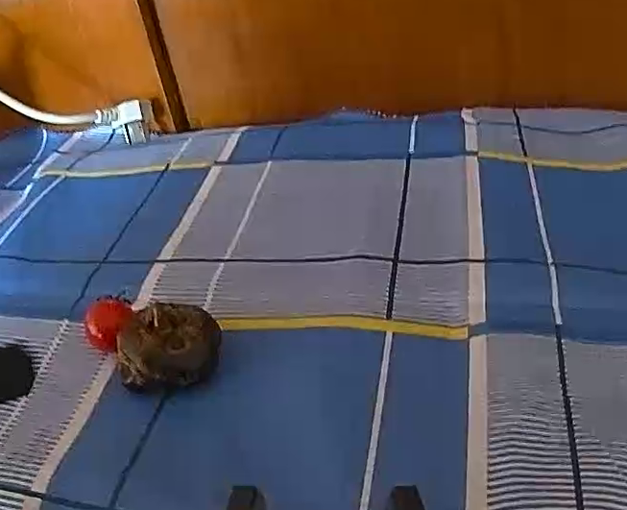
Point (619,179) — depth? Approx. 33.4 cm.
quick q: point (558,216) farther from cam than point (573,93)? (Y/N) N.
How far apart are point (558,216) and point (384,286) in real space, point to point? Approx. 11.3 cm.
